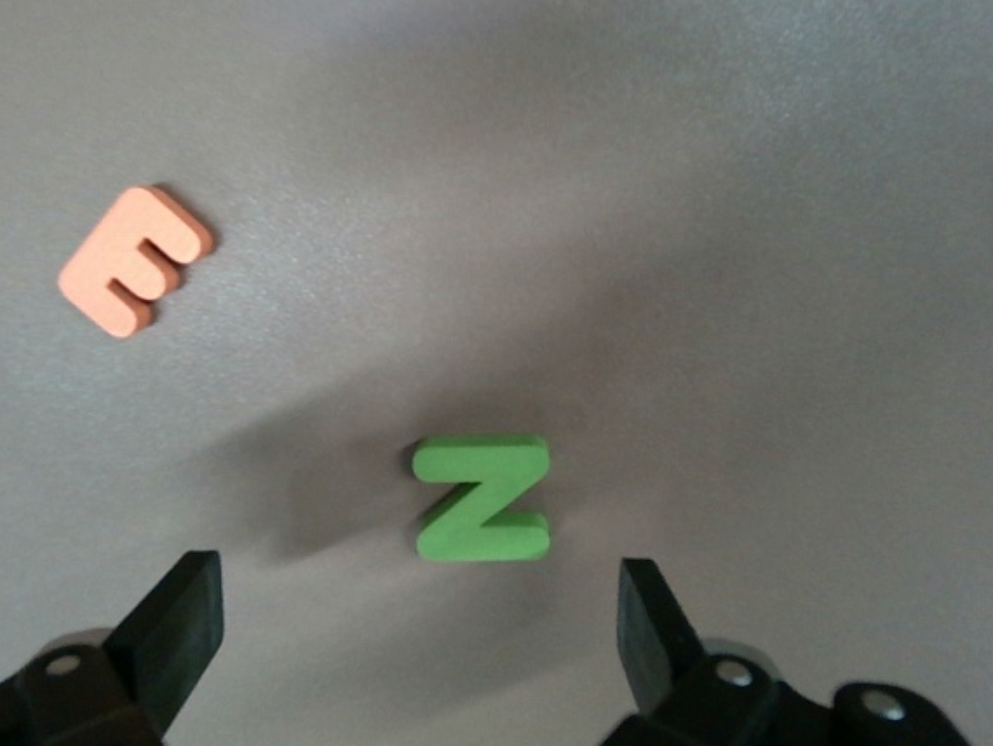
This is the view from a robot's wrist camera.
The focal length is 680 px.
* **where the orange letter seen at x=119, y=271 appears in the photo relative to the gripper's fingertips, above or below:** above
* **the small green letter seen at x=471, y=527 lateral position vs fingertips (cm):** right: 1.2
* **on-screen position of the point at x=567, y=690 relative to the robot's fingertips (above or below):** below
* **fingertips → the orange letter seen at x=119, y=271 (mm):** 102
